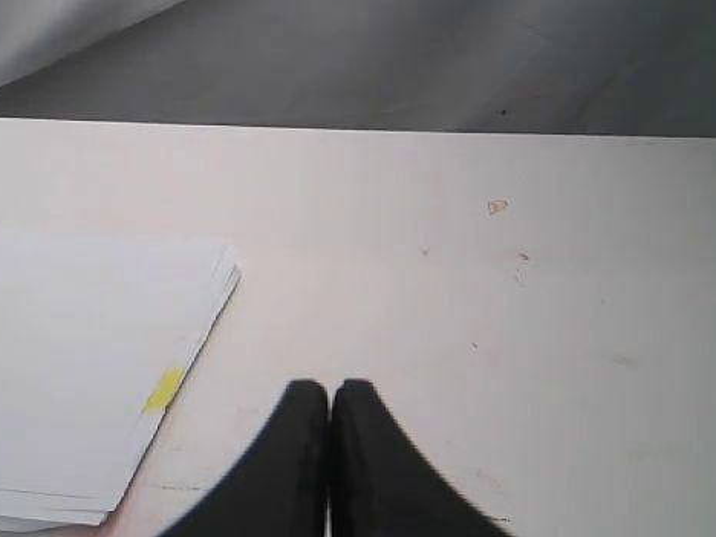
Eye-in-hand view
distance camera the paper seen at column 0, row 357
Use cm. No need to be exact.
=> Around 40 cm.
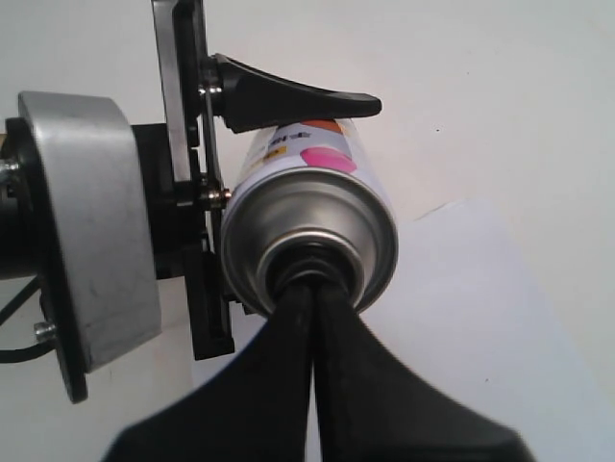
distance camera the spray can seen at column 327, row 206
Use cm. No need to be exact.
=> Around 15 cm.
